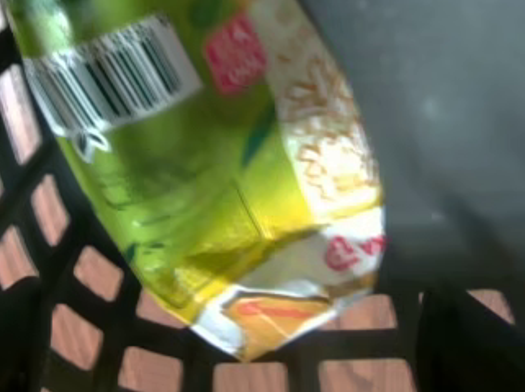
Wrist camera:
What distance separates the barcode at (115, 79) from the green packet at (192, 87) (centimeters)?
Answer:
The distance is about 1.6 centimeters.
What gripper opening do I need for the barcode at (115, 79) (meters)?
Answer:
I'd put it at 0.018 meters.
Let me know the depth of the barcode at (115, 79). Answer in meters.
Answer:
The depth is 0.101 meters.
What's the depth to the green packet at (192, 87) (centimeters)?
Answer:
Estimated at 10.8 centimeters.
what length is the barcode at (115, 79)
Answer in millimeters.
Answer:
It's about 31 millimeters long.
